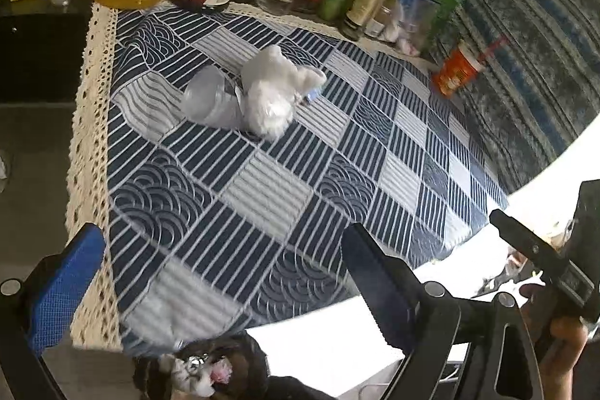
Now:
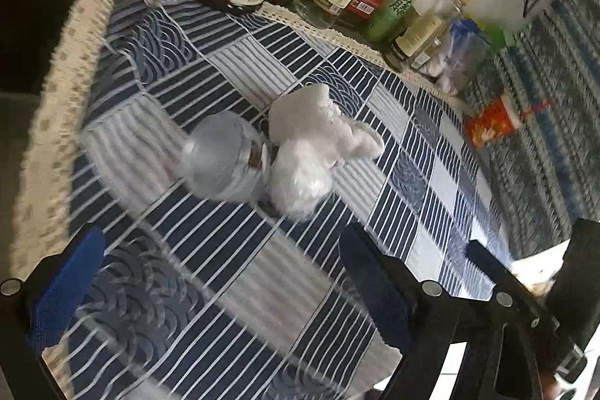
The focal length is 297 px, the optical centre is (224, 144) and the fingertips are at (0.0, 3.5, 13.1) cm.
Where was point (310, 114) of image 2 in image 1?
[265, 62]
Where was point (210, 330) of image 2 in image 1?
[218, 220]
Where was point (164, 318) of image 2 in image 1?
[181, 208]
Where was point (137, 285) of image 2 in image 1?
[159, 186]
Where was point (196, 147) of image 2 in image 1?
[191, 93]
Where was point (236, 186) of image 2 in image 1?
[220, 108]
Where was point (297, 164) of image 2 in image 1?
[260, 94]
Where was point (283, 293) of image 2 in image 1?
[271, 194]
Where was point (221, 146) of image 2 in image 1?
[207, 88]
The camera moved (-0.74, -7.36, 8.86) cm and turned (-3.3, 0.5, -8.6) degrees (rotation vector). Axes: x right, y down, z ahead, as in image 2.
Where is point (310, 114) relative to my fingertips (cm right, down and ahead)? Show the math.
Same point in image 1: (265, 62)
Lens distortion: small
Corrected for the turn = (265, 62) rotated by (3.3, -0.5, 8.6) degrees = (276, 50)
Disparity in y = 50 - 114 = -64 px
Pixels from centre = 50 - 144 = -94 px
Depth = (focal length × move down - pixels from centre × move ahead) / disparity = (297 × (-7.36) - (-94) × 8.86) / (-64) = (-2185.92 - (-832.84)) / (-64) = -1353.08 / (-64) = 21.1 cm
Right of the camera ≈ 6.3 cm
Down from the camera ≈ -2.2 cm
From the fingertips = (right, down, depth) - fingertips = (6.3, -2.2, 21.1) - (0.0, 3.5, 13.1) = (6.3, -5.7, 8.0) cm
Is that point where the fingertips would close? no
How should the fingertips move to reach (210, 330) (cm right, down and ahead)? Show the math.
Same point in image 1: (218, 220)
Lens distortion: too large to triangulate
Depth ≈ 16.9 cm
Right of the camera ≈ -0.9 cm
Down from the camera ≈ 12.4 cm
From the fingertips = (right, down, depth) - fingertips = (-0.9, 12.4, 16.9) - (0.0, 3.5, 13.1) = (-0.9, 8.9, 3.8) cm
Is that point where the fingertips would close? no
